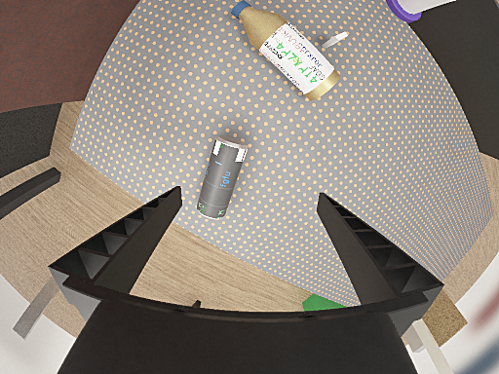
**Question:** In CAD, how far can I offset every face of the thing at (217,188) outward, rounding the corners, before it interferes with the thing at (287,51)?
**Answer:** 4.7in

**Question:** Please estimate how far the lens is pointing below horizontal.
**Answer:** 68 degrees

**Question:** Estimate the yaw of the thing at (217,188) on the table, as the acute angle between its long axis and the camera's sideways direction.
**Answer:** 71 degrees

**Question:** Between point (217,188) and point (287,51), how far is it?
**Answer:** 9.0in

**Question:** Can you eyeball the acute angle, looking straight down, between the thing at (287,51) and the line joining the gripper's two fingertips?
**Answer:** 41 degrees

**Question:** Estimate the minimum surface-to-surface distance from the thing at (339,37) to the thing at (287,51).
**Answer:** 1.1in

